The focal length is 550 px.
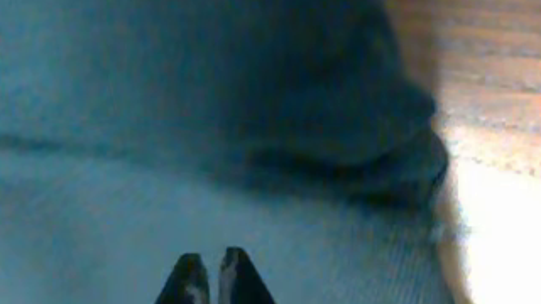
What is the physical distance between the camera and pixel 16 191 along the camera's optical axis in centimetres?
15.9

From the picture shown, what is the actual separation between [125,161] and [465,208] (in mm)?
88

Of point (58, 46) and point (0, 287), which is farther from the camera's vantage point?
point (0, 287)

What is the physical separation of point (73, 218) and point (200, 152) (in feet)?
0.151

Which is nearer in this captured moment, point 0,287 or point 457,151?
point 457,151

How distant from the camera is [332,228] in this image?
14.6 centimetres

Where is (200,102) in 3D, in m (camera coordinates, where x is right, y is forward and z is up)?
(-0.018, 0.138, 0.013)

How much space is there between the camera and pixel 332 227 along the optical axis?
0.479 ft

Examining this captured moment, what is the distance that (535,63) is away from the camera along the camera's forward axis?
0.126m

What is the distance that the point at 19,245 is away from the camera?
0.164m

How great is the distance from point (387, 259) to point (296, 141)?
1.49 inches

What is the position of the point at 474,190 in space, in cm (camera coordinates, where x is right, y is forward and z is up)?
(4.8, 13.8, -0.9)

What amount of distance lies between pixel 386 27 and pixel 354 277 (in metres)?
0.064

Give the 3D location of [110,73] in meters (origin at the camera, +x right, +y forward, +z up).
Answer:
(-0.042, 0.138, 0.020)

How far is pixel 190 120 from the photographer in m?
0.140

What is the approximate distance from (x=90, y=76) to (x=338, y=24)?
0.065 m

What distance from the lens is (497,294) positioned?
14.6 centimetres

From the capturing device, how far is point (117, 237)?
6.22 inches

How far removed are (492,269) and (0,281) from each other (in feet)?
0.463

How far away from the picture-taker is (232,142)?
0.141 meters

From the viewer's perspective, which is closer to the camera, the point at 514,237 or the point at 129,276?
the point at 514,237
